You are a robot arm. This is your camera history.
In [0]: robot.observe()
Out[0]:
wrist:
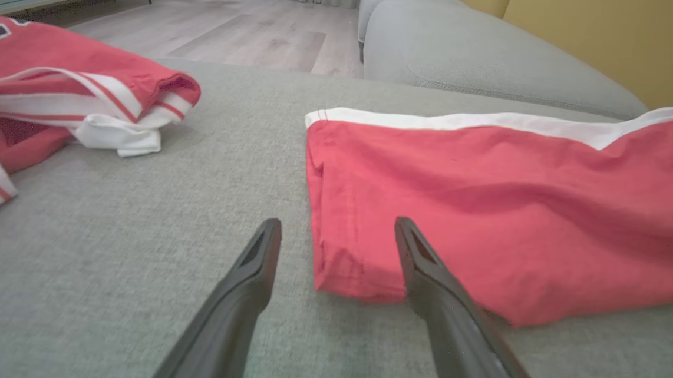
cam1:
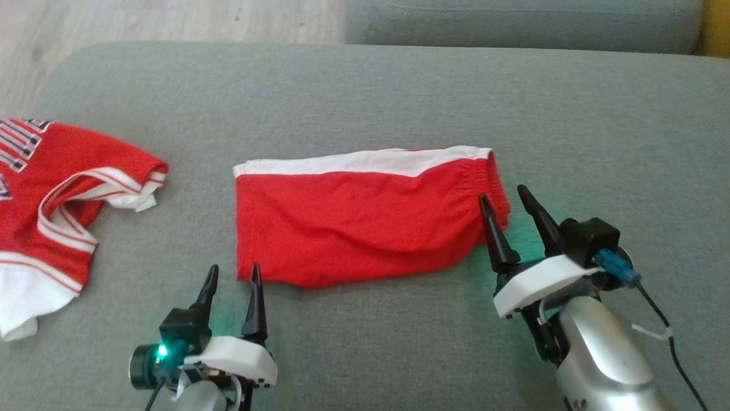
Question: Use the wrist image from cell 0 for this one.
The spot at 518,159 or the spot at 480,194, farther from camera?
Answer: I think the spot at 518,159.

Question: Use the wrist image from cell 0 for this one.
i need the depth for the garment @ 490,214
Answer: Maybe 6.0 inches.

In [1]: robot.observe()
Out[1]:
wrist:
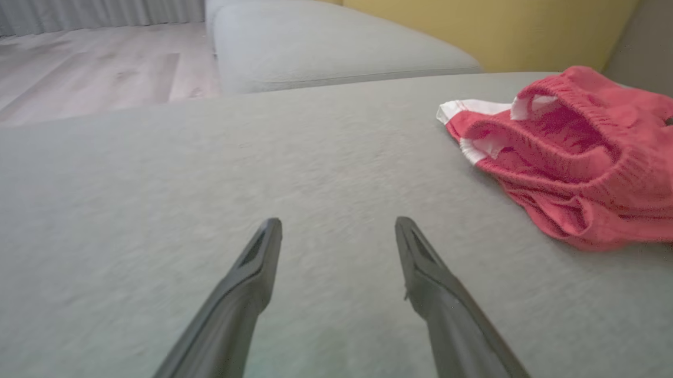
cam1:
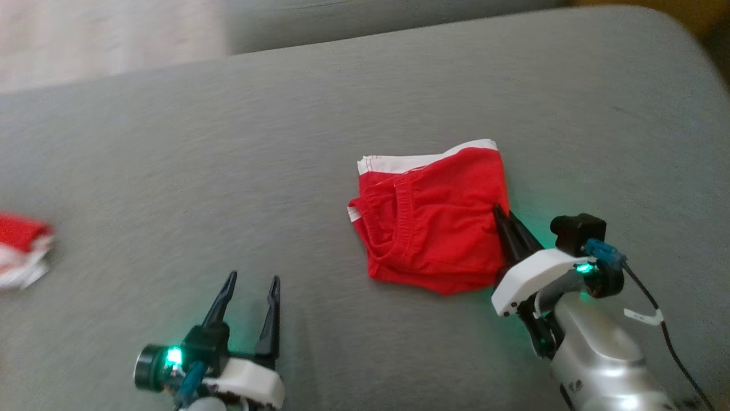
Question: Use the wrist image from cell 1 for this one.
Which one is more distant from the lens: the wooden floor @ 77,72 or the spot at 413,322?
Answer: Looks like the wooden floor @ 77,72.

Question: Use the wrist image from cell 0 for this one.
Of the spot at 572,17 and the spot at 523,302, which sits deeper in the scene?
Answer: The farther one is the spot at 572,17.

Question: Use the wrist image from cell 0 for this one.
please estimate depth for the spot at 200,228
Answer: The depth is 5.9 inches.

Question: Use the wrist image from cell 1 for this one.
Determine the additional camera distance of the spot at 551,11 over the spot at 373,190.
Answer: by 15.7 inches

